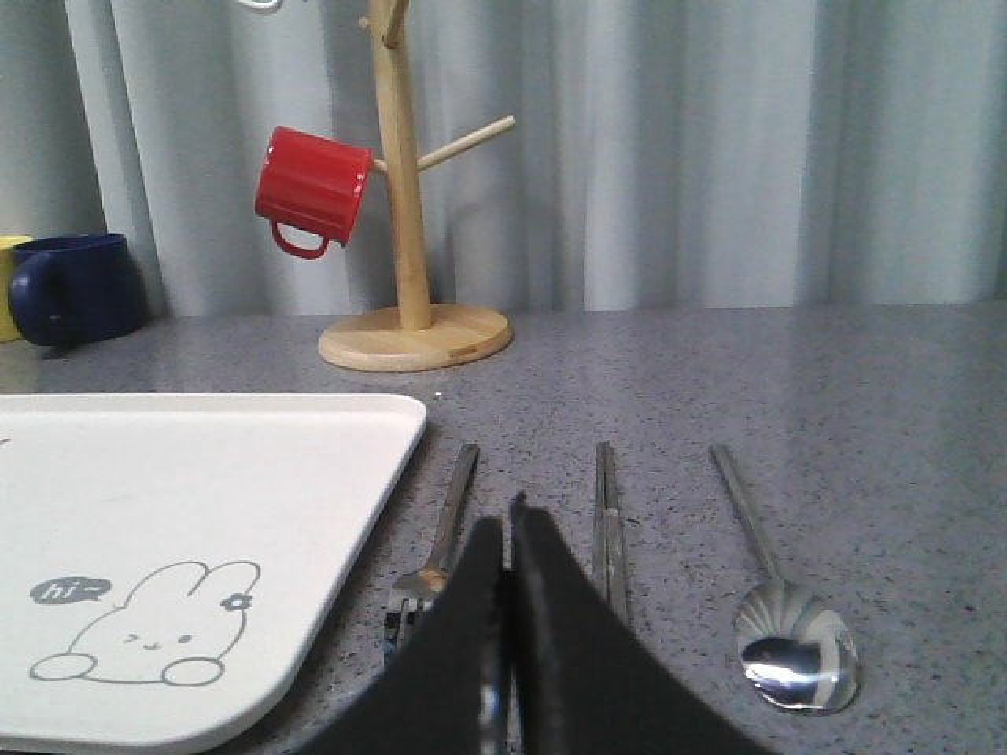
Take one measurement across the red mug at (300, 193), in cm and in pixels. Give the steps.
True size ≈ 6.7 cm
Opposite edges: (259, 183), (358, 209)
Size in the image = sqrt((358 - 259)^2 + (209 - 183)^2) = 102 px
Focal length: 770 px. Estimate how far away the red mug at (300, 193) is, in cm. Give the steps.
Distance = focal length * true size / size in the image = 770 * 6.7 / 102 = 50.6 cm
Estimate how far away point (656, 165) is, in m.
0.634
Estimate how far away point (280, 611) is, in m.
0.289
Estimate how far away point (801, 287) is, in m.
0.651
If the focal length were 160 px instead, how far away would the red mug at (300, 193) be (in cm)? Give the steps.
Distance = focal length * true size / size in the image = 160 * 6.7 / 102 = 10.5 cm
